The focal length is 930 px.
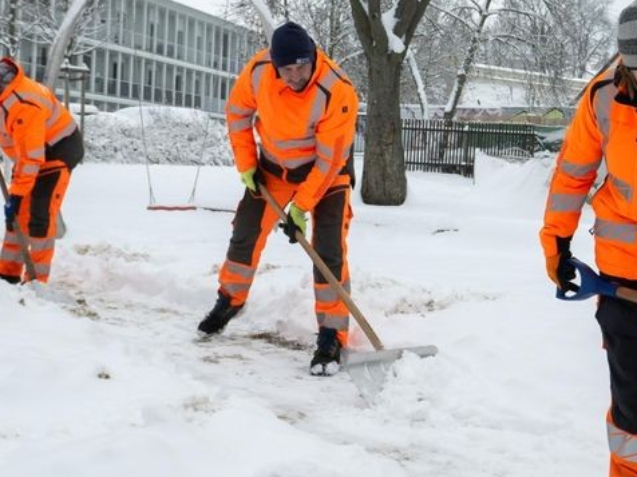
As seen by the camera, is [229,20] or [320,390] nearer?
[320,390]

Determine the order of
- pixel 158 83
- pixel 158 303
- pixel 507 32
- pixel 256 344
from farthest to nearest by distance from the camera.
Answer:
1. pixel 158 83
2. pixel 507 32
3. pixel 158 303
4. pixel 256 344

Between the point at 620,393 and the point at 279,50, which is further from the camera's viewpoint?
the point at 279,50

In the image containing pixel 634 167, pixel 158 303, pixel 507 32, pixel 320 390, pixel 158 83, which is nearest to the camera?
pixel 634 167

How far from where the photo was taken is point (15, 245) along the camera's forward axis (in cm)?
630

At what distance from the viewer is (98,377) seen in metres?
4.10

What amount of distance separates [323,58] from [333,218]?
34.0 inches

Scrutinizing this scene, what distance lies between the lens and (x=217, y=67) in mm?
66328

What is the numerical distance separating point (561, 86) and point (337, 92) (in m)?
31.2

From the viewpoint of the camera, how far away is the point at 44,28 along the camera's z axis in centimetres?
2816

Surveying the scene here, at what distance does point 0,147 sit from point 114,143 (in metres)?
15.5

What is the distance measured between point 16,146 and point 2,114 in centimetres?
27

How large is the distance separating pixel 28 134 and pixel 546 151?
15.1 meters

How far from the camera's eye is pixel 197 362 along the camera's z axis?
193 inches

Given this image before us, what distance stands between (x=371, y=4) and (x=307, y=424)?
10628 mm

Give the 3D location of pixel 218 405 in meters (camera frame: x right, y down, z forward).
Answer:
(-0.38, 0.67, 3.87)

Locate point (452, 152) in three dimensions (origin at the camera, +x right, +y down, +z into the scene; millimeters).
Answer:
(3592, -2289, 24570)

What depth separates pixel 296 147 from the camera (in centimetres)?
507

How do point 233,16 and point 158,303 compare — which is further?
point 233,16

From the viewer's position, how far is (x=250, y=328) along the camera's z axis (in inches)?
232

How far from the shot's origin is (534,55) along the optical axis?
2836 centimetres

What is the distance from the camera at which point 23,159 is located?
6047 millimetres

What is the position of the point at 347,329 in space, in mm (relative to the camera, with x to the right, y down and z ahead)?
(163, 485, 5041)
